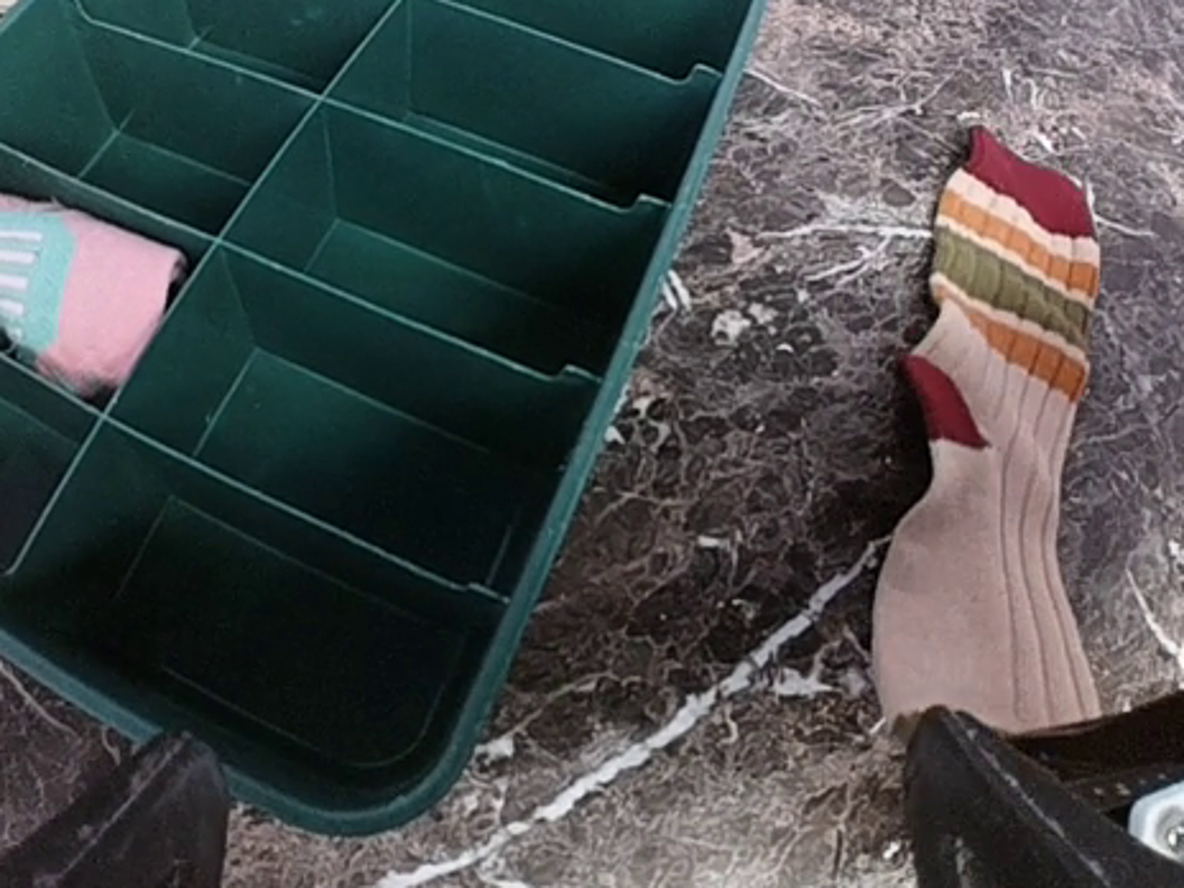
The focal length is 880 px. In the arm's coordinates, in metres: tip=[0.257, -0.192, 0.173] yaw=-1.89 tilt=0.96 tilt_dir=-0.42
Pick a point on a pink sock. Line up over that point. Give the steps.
Pink sock: at (72, 287)
Going straight down, the gripper lands at: (482, 781)
Gap right in the image: about -0.126 m
Gap up in the image: about 0.122 m
Image right, in the arm's axes = (cos(yaw), sin(yaw)) = (cos(-1.89), sin(-1.89)) = (-0.314, -0.949)
Image up, in the arm's axes = (-sin(yaw), cos(yaw)) = (0.949, -0.314)
Move = gap right * image right + gap up * image up = -0.126 * (-0.314, -0.949) + 0.122 * (0.949, -0.314) = (0.155, 0.081) m
New position = tip + move = (0.257, -0.192) + (0.155, 0.081) = (0.412, -0.111) m
Length of the move = sqrt(0.155^2 + 0.081^2) = 0.175 m
Lined up already (within 0.02 m)? 0.175 >= 0.02, so no
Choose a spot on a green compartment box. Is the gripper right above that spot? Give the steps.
Green compartment box: at (412, 95)
Going straight down, the gripper lands at: (482, 781)
Gap right in the image: about -0.037 m
Gap up in the image: about 0.248 m
Image right, in the arm's axes = (cos(yaw), sin(yaw)) = (cos(-1.89), sin(-1.89)) = (-0.314, -0.949)
Image up, in the arm's axes = (-sin(yaw), cos(yaw)) = (0.949, -0.314)
Move = gap right * image right + gap up * image up = -0.037 * (-0.314, -0.949) + 0.248 * (0.949, -0.314) = (0.247, -0.043) m
New position = tip + move = (0.257, -0.192) + (0.247, -0.043) = (0.504, -0.235) m
Length of the move = sqrt(0.247^2 + (-0.043)^2) = 0.251 m
Lined up (within 0.02 m)? 0.251 >= 0.02, so no
